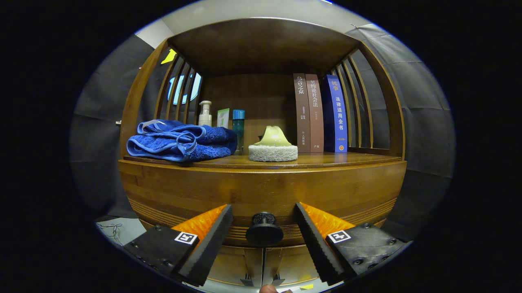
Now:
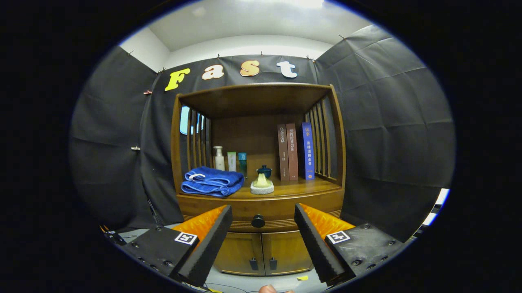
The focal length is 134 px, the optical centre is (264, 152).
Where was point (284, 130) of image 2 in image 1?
[303, 80]
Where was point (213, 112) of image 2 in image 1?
[205, 63]
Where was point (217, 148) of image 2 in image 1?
[204, 103]
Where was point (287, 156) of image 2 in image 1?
[308, 113]
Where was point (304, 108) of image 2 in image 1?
[328, 63]
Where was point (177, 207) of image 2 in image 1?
hidden
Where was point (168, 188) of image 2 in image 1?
hidden
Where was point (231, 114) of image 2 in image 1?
[231, 67]
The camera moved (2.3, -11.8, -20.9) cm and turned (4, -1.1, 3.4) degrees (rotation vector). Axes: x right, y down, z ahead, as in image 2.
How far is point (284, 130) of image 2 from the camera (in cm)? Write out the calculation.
In image 1: (303, 80)
Lens distortion: too large to triangulate
Estimated depth ≈ 54.6 cm
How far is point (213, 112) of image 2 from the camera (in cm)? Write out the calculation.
In image 1: (205, 63)
Lens distortion: too large to triangulate
Estimated depth ≈ 58.6 cm
